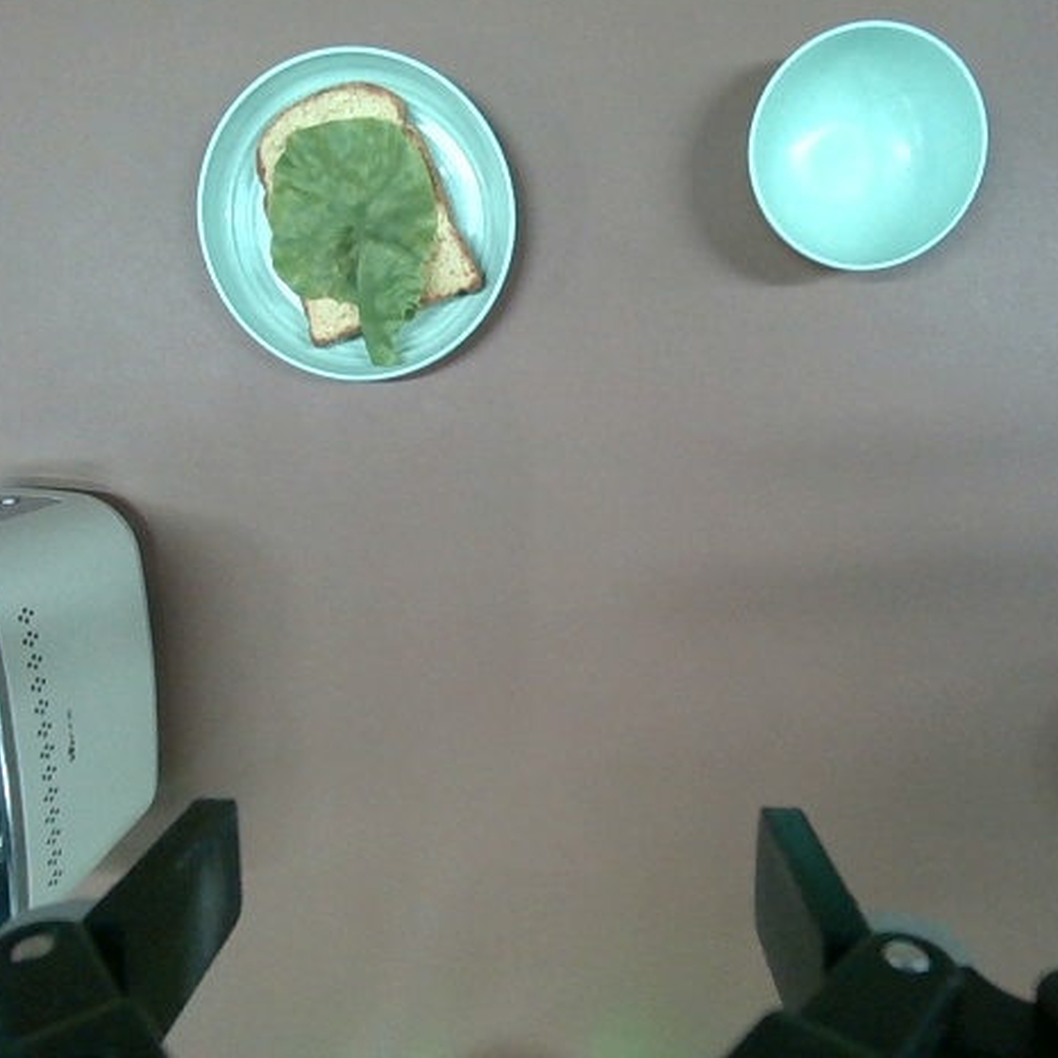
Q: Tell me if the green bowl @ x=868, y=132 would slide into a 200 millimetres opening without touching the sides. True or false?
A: True
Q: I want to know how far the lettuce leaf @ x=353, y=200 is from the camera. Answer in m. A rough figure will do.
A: About 0.53 metres.
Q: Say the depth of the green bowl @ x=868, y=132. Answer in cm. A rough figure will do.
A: About 53 centimetres.
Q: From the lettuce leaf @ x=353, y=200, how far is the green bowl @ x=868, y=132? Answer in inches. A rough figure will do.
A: It's about 12 inches.
